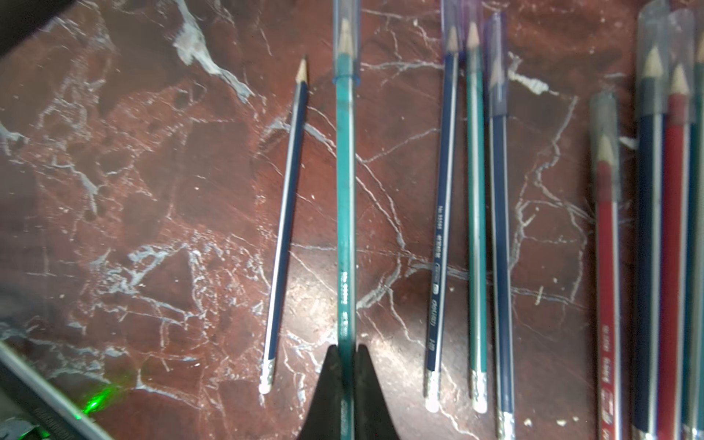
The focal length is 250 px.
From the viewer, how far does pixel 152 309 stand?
16.5 centimetres

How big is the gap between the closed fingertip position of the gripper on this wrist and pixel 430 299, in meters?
0.060

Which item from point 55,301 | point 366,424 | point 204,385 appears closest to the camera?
point 366,424

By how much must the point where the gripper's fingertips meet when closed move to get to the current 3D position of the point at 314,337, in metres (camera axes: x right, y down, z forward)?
(-0.019, 0.015, 0.049)

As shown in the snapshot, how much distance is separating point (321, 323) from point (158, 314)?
112 millimetres

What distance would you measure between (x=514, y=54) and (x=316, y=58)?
10.5cm

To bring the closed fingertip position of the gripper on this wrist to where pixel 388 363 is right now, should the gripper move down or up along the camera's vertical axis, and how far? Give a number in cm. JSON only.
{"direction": "down", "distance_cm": 2.6}

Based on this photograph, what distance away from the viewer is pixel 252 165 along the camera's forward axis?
0.497ft

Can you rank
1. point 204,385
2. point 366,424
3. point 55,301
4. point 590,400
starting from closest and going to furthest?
1. point 366,424
2. point 590,400
3. point 204,385
4. point 55,301

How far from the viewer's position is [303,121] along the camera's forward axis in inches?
5.64

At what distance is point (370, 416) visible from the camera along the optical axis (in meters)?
0.063

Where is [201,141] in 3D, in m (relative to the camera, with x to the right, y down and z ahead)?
(-0.092, -0.045, 0.158)

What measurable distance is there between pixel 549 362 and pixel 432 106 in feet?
0.445

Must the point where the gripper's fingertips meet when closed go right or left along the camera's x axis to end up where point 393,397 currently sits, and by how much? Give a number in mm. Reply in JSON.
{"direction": "right", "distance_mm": 26}

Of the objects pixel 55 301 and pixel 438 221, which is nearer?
pixel 438 221

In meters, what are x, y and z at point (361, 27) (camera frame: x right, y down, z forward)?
(0.009, -0.100, 0.139)

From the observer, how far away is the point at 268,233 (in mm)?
150

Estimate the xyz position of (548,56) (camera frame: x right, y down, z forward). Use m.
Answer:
(0.101, -0.074, 0.123)

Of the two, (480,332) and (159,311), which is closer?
(480,332)

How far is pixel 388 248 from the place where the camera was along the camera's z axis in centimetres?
13.7

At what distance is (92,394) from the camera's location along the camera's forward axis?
0.175 m

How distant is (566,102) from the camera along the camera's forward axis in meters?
0.122

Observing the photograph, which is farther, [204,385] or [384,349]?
[204,385]

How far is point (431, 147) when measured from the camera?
0.437ft

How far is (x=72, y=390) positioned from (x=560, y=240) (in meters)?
0.327

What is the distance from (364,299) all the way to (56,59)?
0.270 m

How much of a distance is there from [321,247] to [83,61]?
0.693 feet
